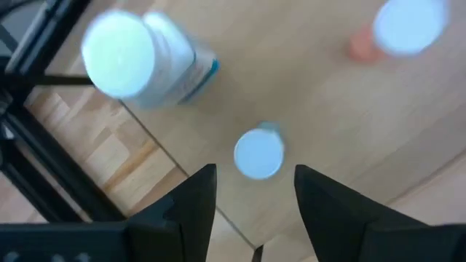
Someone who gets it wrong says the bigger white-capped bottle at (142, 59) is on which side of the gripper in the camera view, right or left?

right

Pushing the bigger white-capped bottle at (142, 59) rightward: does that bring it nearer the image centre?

yes

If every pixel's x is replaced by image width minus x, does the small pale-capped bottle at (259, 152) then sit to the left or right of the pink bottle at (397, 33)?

right

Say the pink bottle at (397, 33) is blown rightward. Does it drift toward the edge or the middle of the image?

the edge

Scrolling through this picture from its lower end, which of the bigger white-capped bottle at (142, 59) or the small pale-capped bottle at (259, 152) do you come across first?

the small pale-capped bottle

